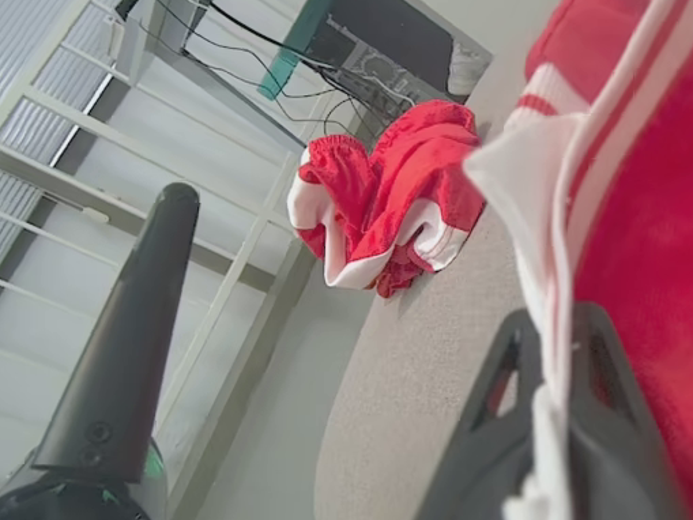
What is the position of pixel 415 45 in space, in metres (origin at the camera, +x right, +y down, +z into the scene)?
(0.152, -0.490, 1.533)

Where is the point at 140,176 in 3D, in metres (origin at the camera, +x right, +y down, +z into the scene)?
(-0.638, -0.276, 2.422)

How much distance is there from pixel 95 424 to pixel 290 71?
1455 millimetres

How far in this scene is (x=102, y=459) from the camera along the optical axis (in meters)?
0.19

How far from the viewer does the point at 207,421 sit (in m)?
2.33

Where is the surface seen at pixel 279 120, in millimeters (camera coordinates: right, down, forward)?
(-165, -361, 1831)

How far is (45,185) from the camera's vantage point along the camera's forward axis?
7.815ft

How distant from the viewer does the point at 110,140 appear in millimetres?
2399

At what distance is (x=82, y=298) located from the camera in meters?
2.43

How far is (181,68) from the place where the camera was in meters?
1.80

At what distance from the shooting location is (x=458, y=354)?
0.38 meters

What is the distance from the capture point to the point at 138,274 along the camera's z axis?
240mm

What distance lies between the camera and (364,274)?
48.7 centimetres

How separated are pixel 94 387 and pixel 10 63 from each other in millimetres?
2428
